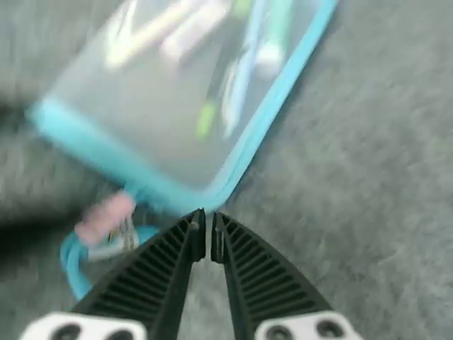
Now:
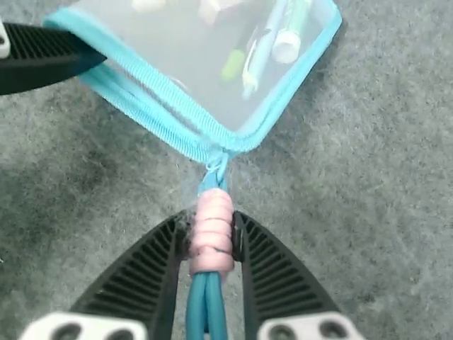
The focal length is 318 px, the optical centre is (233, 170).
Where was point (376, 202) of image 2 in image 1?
[388, 279]
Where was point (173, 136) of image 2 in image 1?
moved
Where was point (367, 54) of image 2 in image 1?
[367, 94]
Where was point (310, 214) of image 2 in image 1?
hidden
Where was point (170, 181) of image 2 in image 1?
hidden
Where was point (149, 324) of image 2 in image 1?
on the gripper
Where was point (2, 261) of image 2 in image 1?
out of view
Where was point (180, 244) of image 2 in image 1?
on the gripper
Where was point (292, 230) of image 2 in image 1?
hidden
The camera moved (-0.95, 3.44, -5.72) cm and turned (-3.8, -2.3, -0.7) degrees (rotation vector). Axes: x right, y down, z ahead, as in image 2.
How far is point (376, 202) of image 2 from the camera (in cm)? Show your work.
Same point in image 1: (388, 279)
Lens distortion: small
Corrected for the turn = (388, 279) rotated by (3.8, 2.3, 0.7) degrees = (399, 260)
Parallax in y = 260 - 202 = 58 px
Pixels from centre = 260 - 170 = 90 px
Depth = (focal length * move down - pixels from centre * move ahead) / parallax = (318 * 3.44 - 90 * (-5.72)) / 58 = (1093.92 - (-514.8)) / 58 = 1608.72 / 58 = 27.7 cm
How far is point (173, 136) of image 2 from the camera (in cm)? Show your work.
Same point in image 1: it moved, so can't triangulate
Depth by eye: about 21.5 cm
